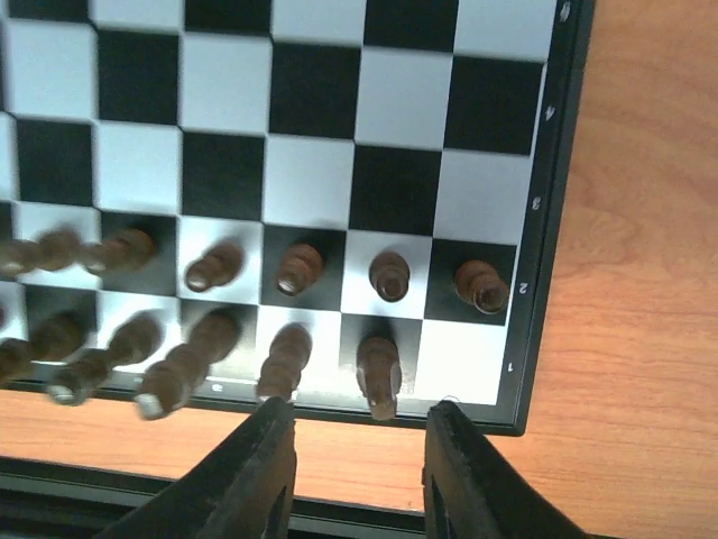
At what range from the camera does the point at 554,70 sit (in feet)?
0.50

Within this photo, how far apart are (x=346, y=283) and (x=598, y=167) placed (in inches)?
4.31

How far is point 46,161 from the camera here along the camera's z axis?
6.36 inches

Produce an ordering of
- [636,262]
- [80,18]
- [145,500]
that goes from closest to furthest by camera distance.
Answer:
1. [80,18]
2. [636,262]
3. [145,500]

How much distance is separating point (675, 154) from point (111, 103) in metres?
0.21

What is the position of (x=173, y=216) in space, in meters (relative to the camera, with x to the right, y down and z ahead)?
(-0.070, -0.020, 0.164)

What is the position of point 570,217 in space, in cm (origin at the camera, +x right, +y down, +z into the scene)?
(8.5, -2.1, 17.6)

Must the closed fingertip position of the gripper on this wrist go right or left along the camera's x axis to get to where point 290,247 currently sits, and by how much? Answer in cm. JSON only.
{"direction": "left", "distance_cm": 2.7}

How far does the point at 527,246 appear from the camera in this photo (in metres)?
0.16

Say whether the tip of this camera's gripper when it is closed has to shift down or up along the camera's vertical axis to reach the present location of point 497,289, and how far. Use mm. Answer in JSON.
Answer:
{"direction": "up", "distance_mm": 27}

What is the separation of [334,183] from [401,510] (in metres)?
0.15

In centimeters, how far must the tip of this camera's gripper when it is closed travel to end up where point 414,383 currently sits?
8.2

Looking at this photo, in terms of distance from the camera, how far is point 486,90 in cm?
15.3

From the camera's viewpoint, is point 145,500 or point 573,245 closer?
point 573,245

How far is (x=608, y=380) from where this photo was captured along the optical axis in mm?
188

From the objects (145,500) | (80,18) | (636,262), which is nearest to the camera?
(80,18)

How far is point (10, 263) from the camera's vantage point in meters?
0.14

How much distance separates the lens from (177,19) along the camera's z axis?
15.1cm

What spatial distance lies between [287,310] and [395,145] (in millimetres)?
73

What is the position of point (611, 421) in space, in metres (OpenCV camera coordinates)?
(0.111, 0.067, 0.191)

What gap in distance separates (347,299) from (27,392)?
0.15 meters

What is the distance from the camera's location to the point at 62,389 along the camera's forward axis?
0.415ft

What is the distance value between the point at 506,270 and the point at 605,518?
0.436ft

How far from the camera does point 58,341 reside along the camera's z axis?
163 mm

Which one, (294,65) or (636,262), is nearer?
(294,65)

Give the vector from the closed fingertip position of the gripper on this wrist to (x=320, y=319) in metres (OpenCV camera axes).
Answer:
(-0.016, -0.014, 0.074)

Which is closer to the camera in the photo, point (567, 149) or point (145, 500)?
point (567, 149)
